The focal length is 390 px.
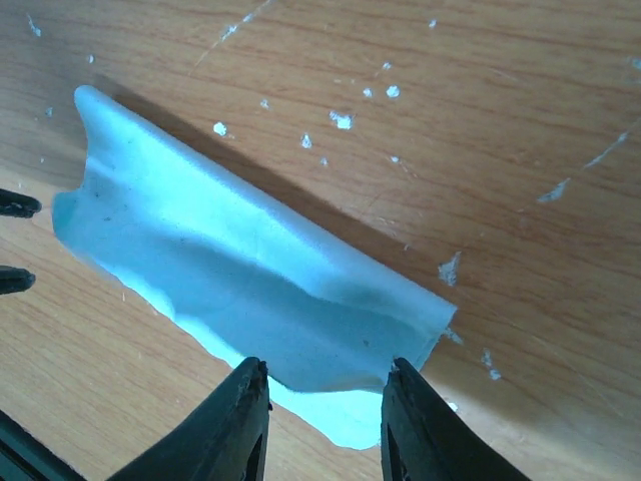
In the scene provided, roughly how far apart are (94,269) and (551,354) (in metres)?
0.17

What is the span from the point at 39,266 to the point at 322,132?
0.15 m

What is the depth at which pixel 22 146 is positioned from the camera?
168mm

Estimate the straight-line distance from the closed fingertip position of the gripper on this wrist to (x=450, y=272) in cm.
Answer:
4.0

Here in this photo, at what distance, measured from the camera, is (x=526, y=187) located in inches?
3.54

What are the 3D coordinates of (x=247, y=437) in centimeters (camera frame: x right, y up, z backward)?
(-1.5, -4.0, -7.8)

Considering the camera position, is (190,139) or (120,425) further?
(120,425)

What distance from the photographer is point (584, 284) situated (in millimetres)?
89

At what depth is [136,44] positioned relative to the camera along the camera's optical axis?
0.429 ft

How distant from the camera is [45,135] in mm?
161

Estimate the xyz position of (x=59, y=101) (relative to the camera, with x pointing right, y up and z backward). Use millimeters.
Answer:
(-103, 54, -153)

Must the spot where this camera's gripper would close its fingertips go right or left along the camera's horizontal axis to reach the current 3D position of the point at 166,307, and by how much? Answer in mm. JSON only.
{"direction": "left", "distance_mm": 57}

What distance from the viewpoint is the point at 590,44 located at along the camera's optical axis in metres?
0.08

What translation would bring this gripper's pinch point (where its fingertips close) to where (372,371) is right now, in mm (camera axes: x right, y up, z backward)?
(14, -6, -18)

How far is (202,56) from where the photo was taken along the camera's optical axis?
12.1 cm

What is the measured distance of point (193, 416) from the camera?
0.212 feet

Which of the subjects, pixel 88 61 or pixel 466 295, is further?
pixel 88 61

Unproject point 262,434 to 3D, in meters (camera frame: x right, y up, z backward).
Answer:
(-0.014, -0.048, -0.095)

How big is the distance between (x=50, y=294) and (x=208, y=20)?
0.472 feet

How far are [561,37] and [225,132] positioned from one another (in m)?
0.09

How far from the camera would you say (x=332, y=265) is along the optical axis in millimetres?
106

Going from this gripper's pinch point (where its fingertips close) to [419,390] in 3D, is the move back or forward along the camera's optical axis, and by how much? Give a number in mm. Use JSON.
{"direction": "back", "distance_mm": 21}

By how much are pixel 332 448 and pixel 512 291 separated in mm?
78

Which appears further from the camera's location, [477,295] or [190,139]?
[190,139]

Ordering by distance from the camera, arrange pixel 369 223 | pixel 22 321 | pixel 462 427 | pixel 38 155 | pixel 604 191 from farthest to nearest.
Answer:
pixel 22 321
pixel 38 155
pixel 369 223
pixel 604 191
pixel 462 427

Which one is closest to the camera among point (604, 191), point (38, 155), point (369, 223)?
point (604, 191)

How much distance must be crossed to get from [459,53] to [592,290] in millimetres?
62
